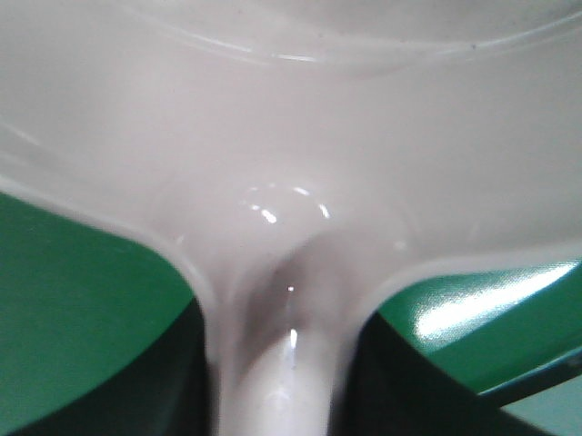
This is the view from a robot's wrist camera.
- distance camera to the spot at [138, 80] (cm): 12.1
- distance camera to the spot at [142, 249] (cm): 17.2
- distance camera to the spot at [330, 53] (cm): 11.9
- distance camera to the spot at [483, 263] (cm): 14.8
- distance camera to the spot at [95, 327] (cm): 25.1
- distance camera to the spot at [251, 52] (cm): 12.1
